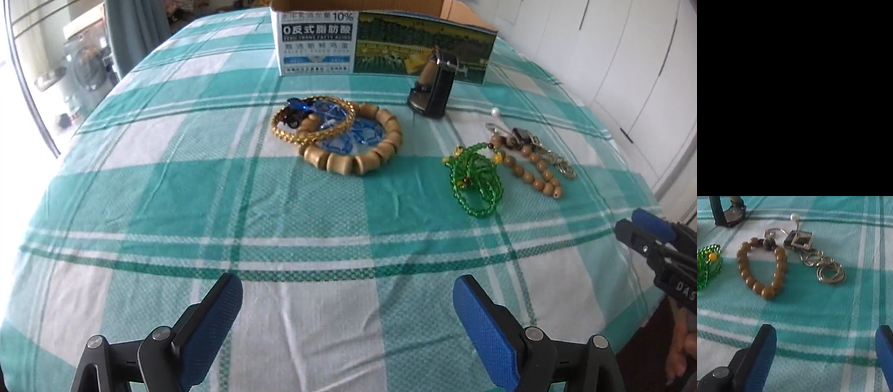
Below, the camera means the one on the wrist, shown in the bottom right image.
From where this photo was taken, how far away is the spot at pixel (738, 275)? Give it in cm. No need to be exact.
Its depth is about 22 cm.
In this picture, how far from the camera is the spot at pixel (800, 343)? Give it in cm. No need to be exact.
17 cm from the camera.
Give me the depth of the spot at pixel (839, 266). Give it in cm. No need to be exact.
20 cm.
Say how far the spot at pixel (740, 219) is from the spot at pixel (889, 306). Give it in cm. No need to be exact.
Best guess: 22 cm.
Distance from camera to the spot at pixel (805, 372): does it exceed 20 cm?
no
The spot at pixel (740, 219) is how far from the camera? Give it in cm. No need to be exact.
That's 28 cm.
